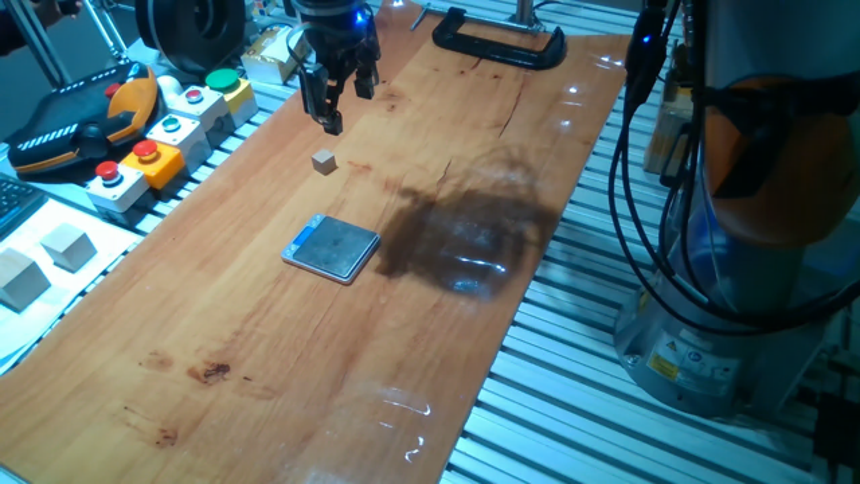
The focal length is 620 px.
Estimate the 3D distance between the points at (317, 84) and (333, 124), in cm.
7.8
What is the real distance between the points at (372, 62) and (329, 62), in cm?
11.1
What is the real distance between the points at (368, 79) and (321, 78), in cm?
12.4
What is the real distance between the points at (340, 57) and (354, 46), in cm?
3.1
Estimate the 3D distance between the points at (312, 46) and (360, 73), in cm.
11.5
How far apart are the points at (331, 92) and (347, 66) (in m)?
0.037
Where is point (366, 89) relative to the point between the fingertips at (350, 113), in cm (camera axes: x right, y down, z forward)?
2.1, -3.7, 1.5
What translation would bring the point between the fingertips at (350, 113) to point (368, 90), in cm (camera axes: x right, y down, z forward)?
2.4, -3.5, 1.4
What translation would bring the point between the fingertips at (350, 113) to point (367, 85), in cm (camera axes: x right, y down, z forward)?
2.3, -4.1, 0.8
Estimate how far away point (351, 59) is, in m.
0.786
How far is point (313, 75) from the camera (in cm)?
73.3
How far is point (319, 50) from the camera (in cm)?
73.9
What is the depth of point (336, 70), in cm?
76.3
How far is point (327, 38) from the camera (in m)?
0.722
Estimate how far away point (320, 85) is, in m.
0.739
